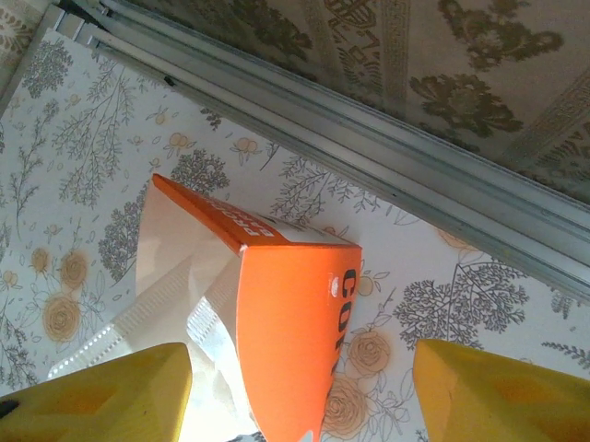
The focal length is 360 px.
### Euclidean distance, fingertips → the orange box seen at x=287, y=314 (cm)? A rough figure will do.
approx. 6 cm

